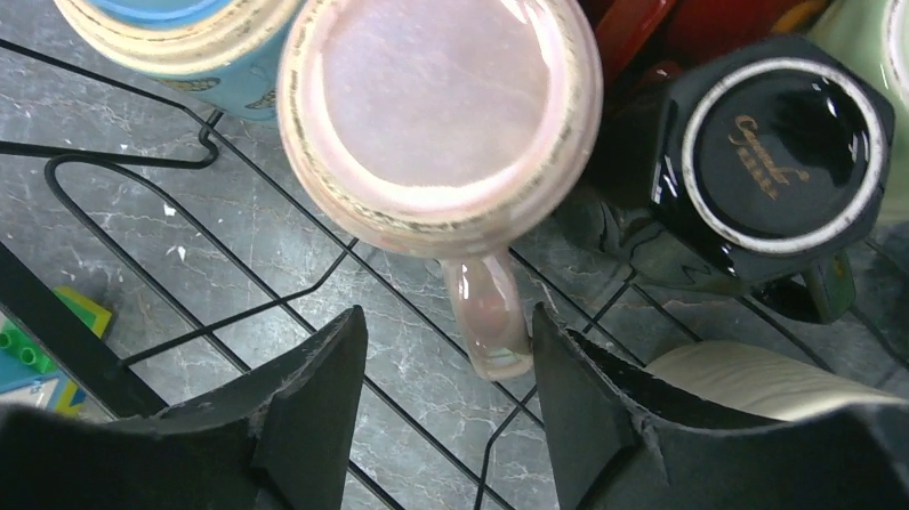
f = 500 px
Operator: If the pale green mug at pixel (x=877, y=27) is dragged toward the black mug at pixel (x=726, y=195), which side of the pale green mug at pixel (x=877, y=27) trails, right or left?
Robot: right
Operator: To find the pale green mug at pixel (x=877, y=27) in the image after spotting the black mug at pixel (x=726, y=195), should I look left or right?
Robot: right
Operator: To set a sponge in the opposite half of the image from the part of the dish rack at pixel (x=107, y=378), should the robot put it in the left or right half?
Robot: right
